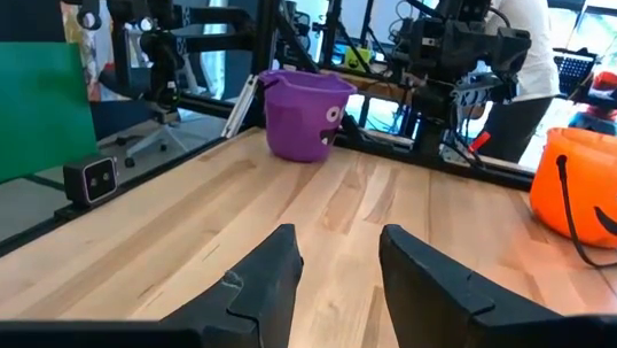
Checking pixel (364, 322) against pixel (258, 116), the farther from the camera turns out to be pixel (258, 116).
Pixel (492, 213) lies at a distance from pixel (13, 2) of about 269 cm.
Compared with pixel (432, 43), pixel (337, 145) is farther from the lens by 24 cm.
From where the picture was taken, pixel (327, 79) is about 71 cm away.
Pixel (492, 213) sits 57 cm from the camera.
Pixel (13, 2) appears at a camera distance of 211 cm.
